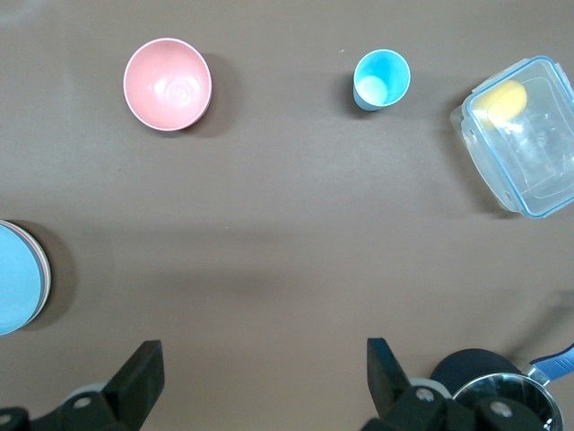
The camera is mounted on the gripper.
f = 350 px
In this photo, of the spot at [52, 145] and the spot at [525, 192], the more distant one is the spot at [52, 145].
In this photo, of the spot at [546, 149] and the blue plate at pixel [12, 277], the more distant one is the blue plate at pixel [12, 277].
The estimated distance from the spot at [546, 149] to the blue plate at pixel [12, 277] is 0.88m.
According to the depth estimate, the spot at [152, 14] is 0.56m from the camera.
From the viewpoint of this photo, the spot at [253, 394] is 0.62m away.
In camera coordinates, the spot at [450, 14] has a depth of 0.54m.
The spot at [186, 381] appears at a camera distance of 0.62m.
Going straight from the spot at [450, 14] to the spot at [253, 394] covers 0.71m.
